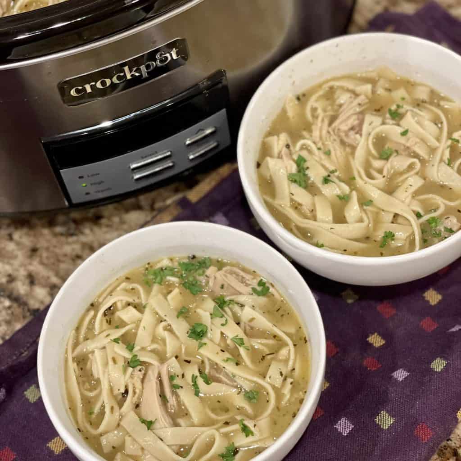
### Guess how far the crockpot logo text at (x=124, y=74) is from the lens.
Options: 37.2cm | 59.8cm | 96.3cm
59.8cm

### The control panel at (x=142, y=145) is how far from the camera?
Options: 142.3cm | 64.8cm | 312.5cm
64.8cm

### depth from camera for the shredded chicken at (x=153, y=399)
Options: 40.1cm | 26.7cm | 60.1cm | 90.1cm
60.1cm

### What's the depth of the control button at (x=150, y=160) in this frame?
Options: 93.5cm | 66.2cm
66.2cm

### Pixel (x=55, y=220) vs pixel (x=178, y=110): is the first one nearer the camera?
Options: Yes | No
No

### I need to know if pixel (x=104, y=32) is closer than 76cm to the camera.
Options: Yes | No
Yes

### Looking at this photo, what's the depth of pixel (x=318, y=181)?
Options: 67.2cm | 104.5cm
67.2cm

